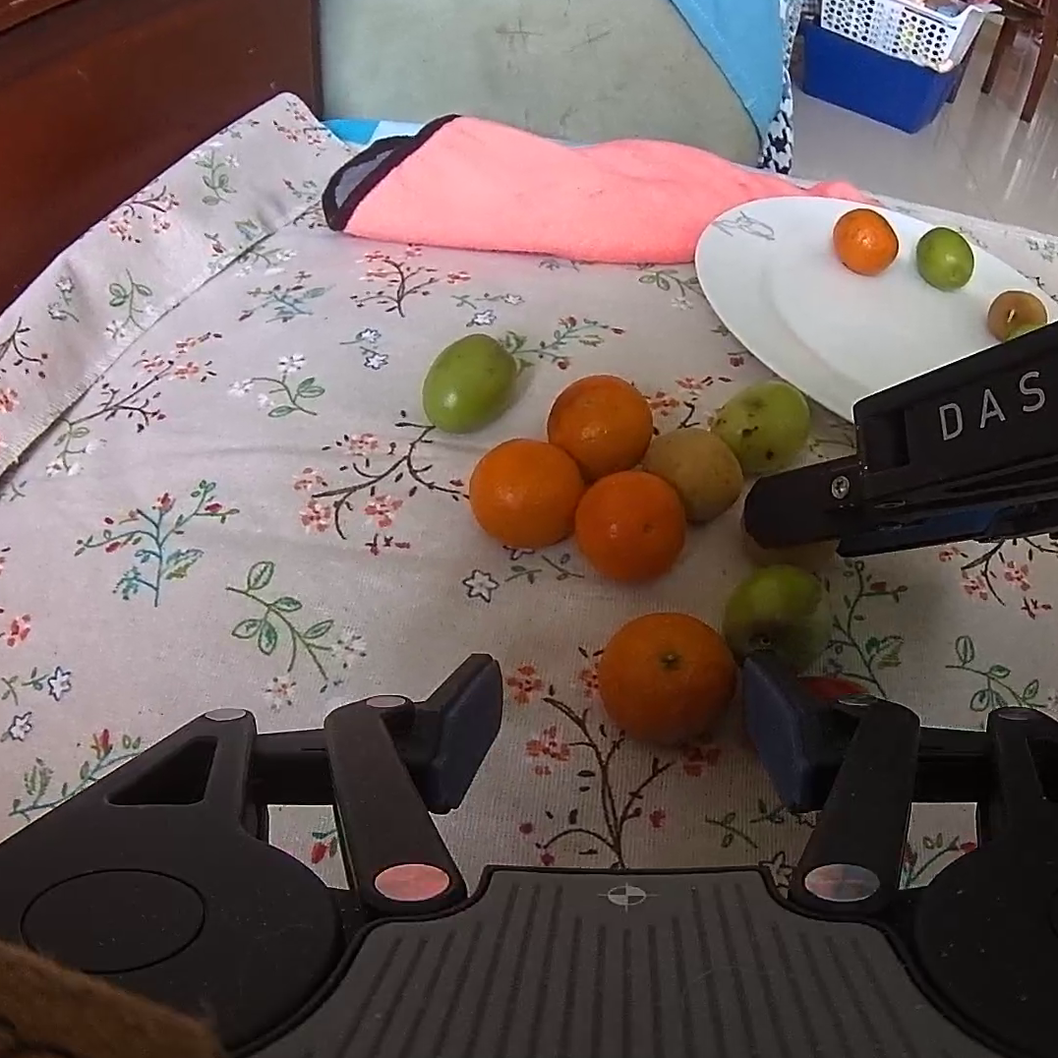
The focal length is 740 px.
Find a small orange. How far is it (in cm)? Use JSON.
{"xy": [666, 675], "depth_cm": 16.4}
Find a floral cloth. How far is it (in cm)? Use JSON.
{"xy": [137, 452], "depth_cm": 21.7}
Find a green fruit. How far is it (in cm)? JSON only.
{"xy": [776, 615], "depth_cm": 18.0}
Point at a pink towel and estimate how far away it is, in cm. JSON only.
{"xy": [530, 192], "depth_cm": 32.3}
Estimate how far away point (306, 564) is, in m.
0.197
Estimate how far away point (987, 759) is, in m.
0.085
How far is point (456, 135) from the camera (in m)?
0.334
